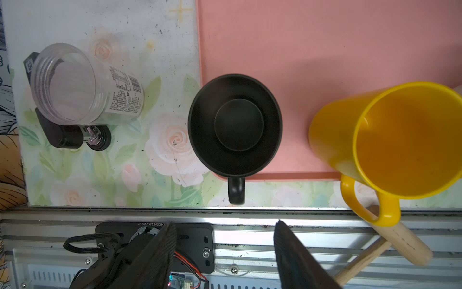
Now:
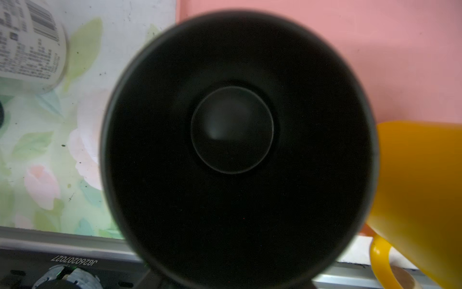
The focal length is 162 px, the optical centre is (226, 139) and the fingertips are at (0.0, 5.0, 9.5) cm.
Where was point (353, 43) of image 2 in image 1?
[303, 60]
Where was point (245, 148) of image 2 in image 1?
[247, 133]
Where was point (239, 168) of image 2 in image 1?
[247, 146]
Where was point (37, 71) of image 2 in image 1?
[133, 109]
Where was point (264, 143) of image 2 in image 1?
[259, 128]
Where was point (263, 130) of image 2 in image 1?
[257, 120]
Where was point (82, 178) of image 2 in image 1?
[153, 168]
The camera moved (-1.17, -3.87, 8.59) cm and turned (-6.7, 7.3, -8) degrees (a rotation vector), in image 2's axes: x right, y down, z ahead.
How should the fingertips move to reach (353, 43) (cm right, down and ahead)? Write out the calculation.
Match in image 1: (303, 60)
Lens distortion: small
Without the rotation = (303, 60) rotated by (6.7, -7.3, 8) degrees = (294, 51)
Shift in x = 294 − 353 = -59 px
Pixels from centre = 294 − 226 = 68 px
Depth = (focal length × move right − pixels from centre × move ahead) / shift = (162 × (-1.17) − 68 × 8.59) / (-59) = (-189.54 − 584.12) / (-59) = -773.66 / (-59) = 13.1 cm
Right of the camera ≈ 10.4 cm
Down from the camera ≈ -7.3 cm
From the fingertips = (right, down, depth) − fingertips = (10.4, -7.3, 13.1) − (0.0, 5.0, 9.5) = (10.4, -12.3, 3.6) cm
Between the fingers? no
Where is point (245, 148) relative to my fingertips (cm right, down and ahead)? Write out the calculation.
Match in image 1: (247, 133)
Lens distortion: small
Without the rotation = (247, 133) rotated by (6.7, -7.3, 8) degrees = (228, 116)
Shift in y = 116 − 148 = -32 px
Pixels from centre = 116 − 139 = -23 px
Depth = (focal length × move down − pixels from centre × move ahead) / shift = (162 × (-3.87) − (-23) × 8.59) / (-32) = (-626.94 − (-197.57)) / (-32) = -429.37 / (-32) = 13.4 cm
Right of the camera = (x − centre x) × depth / focal length = (245 − 226) × 13.4 / 162 = 1.6 cm
Down from the camera = (y − centre y) × depth / focal length = (148 − 139) × 13.4 / 162 = 0.7 cm
From the fingertips = (right, down, depth) − fingertips = (1.6, 0.7, 13.4) − (0.0, 5.0, 9.5) = (1.6, -4.3, 3.9) cm
Between the fingers? no
